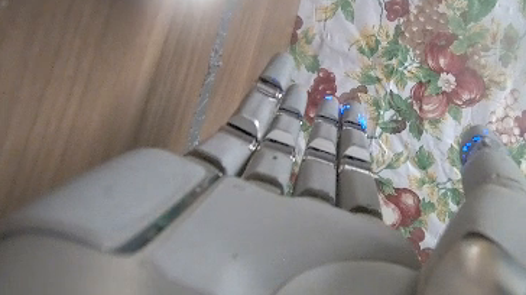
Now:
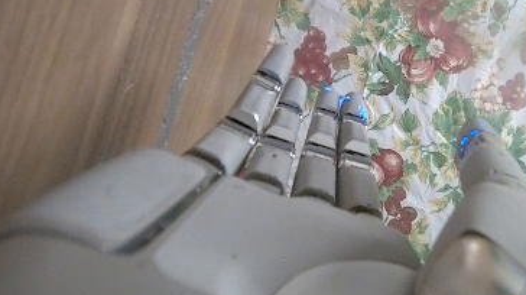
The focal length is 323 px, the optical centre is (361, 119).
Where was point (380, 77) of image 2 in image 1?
[392, 115]
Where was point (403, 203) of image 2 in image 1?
[423, 244]
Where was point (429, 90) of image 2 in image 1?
[443, 125]
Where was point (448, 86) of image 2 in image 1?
[462, 120]
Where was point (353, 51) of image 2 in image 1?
[363, 90]
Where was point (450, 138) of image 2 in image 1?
hidden
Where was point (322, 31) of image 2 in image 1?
[332, 72]
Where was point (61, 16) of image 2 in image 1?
[68, 115]
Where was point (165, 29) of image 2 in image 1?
[175, 101]
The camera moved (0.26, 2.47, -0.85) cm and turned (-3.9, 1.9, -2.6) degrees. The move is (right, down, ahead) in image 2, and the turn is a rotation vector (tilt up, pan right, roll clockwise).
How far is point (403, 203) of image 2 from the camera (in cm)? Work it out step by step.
Match in image 1: (423, 244)
Lens distortion: small, but non-square pixels can throw off triangulation
Depth by eye: about 55.7 cm
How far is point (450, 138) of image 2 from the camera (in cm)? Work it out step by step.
Match in image 1: hidden, so can't triangulate
Depth by eye: about 56.1 cm
